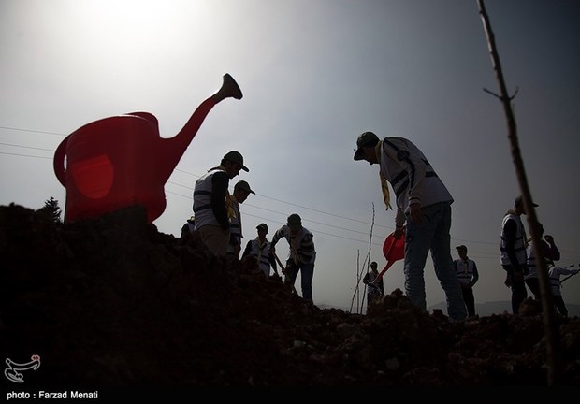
If I'm looking through this camera, how far away is the white vest at [411, 174] in metres? Answer in a sentence.
Answer: The white vest at [411, 174] lies at roughly 3.57 meters from the camera.
Between the two, the reflective vest at [204, 200] and the white vest at [411, 174], which is the larger? Answer in a sentence.
Answer: Of the reflective vest at [204, 200] and the white vest at [411, 174], the bigger one in real life is the white vest.
How far back from the lens is the reflective vest at [204, 200] in metres? Answer in a sentence.
Answer: The reflective vest at [204, 200] appears at a camera distance of 4.11 meters.
Can you estimate how far the white vest at [411, 174] is from the reflective vest at [204, 200] in metres? Answer in a sentence.
Answer: A straight line from the reflective vest at [204, 200] to the white vest at [411, 174] would be 2.00 meters long.
